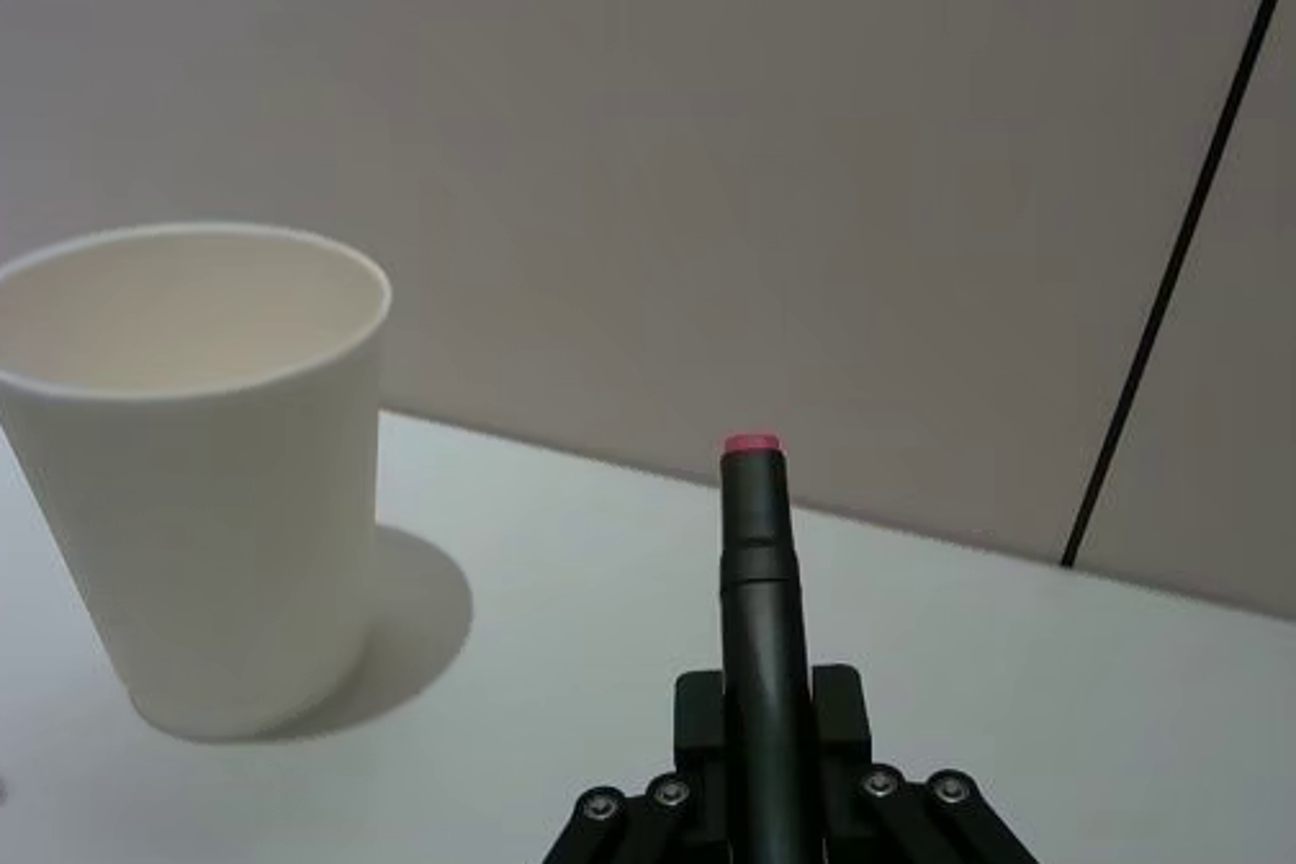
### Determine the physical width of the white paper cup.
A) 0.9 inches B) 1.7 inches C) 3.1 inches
C) 3.1 inches

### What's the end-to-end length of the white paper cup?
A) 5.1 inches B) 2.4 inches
A) 5.1 inches

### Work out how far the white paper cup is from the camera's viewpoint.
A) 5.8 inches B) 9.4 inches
B) 9.4 inches

